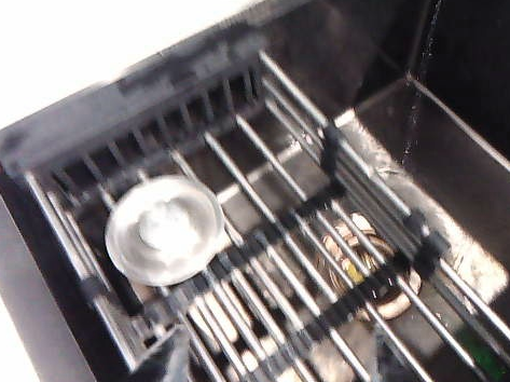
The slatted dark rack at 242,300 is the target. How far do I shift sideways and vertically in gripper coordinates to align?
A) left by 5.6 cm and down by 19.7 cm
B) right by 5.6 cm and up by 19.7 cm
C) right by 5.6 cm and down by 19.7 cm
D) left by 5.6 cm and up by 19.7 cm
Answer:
A
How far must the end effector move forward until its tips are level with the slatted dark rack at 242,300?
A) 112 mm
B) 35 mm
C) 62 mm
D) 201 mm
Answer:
D
